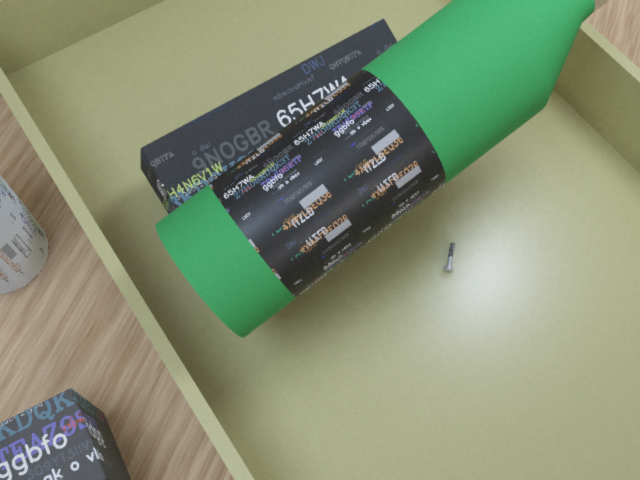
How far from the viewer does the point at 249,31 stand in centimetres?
62.0

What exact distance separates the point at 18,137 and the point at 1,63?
0.067 m

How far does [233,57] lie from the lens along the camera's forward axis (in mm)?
607

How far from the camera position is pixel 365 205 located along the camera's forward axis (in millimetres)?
392

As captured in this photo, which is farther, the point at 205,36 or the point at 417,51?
the point at 205,36

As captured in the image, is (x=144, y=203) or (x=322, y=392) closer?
(x=322, y=392)

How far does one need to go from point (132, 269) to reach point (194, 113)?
147mm

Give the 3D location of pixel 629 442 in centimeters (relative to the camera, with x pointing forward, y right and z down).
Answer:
(46.7, 20.9, 13.7)

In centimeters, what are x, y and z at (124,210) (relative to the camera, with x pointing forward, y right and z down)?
(54.0, -15.3, -2.3)

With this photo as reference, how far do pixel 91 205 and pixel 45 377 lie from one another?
0.448 ft

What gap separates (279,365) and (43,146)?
0.736 feet

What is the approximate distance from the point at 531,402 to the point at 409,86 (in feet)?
0.780

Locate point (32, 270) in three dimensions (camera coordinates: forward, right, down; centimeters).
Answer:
(50.5, -21.0, 2.2)

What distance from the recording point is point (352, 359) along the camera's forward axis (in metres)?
0.490

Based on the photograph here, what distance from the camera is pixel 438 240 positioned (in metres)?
0.531

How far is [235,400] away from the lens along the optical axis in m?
0.477

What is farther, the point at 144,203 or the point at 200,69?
the point at 200,69

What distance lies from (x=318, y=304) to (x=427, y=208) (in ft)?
0.385

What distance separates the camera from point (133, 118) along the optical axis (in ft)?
1.895

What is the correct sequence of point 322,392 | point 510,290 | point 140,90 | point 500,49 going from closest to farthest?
point 500,49 → point 322,392 → point 510,290 → point 140,90

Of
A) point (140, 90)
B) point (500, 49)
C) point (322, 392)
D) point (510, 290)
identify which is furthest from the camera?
point (140, 90)

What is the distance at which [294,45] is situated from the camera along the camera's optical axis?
61.3cm

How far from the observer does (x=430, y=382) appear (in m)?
0.483
